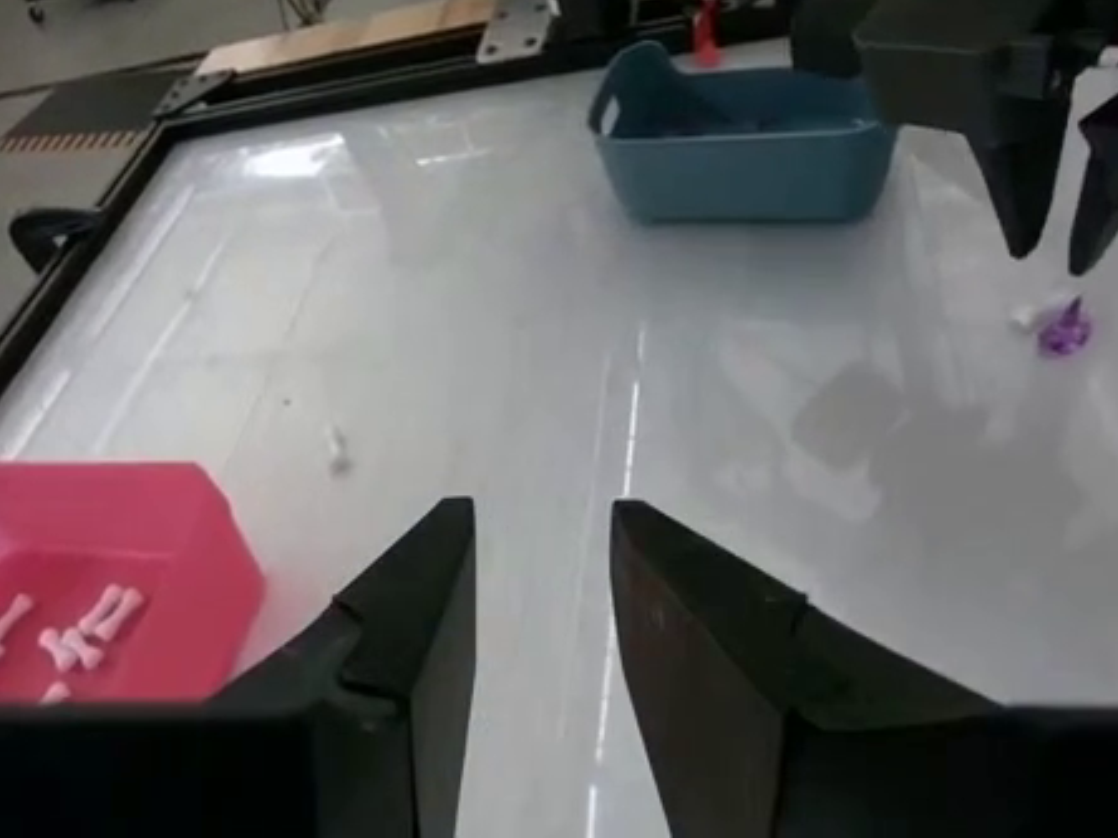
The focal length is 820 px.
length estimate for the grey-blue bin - 150 mm
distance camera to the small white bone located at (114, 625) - 365 mm
